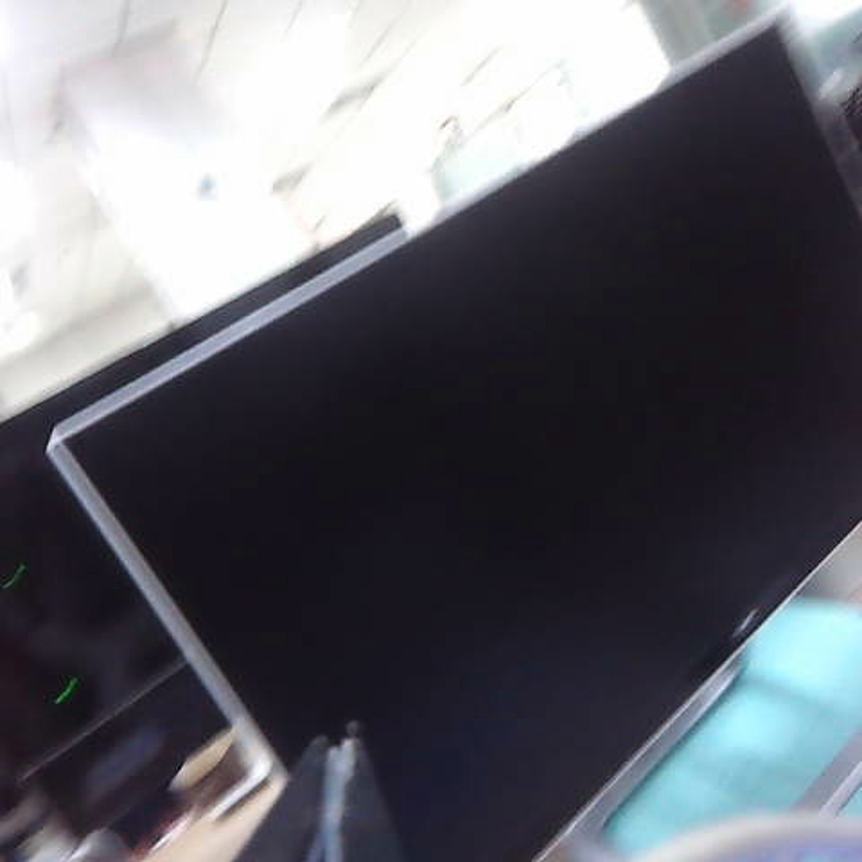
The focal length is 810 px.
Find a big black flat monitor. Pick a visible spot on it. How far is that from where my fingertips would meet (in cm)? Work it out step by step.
Where the fingertips would meet: pixel (337, 760), depth ≈ 9.5 cm
Big black flat monitor: pixel (546, 467), depth ≈ 45.0 cm
Forward = object depth - fingertip depth = 45.0 - 9.5 = 35.5 cm
Right of the fingertips ≈ 8.1 cm
Down from the fingertips ≈ -1.9 cm
Distance = √(forward² + right² + down²) = √(35.5² + 8.1² + (-1.9)²) = 36.5 cm
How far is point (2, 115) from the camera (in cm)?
399.4
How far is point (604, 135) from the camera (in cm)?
47.8
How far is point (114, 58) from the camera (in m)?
4.163
